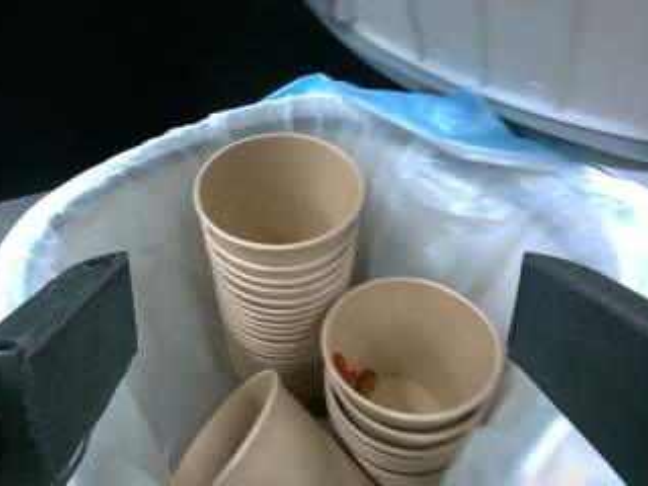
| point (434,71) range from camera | 20.6 cm |
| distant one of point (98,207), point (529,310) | Point (98,207) |
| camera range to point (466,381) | 21.9 cm |
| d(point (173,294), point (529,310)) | 20.9 cm |
